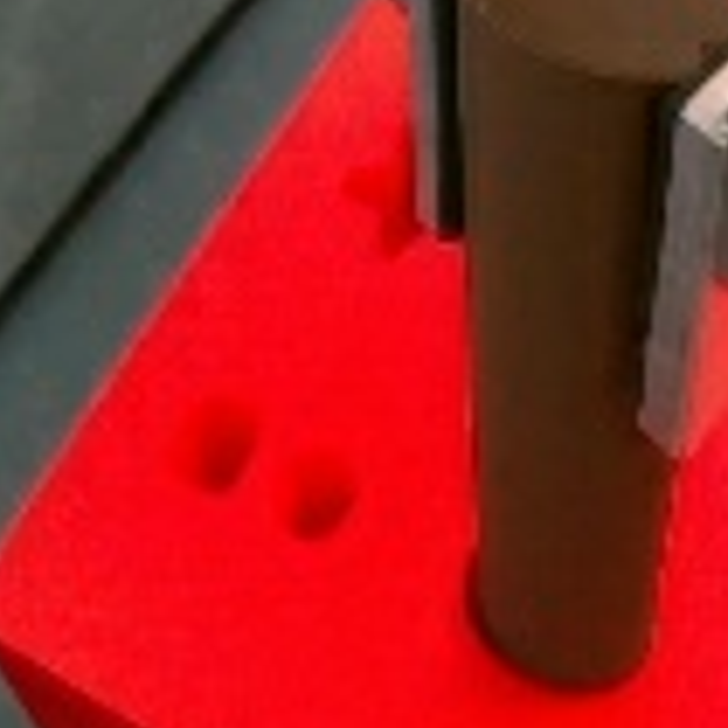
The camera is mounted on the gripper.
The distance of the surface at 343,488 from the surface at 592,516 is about 8.2 cm.
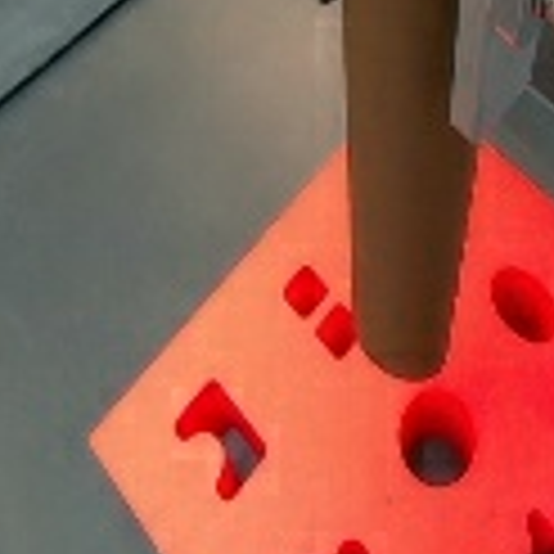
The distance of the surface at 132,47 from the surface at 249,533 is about 29.4 cm.
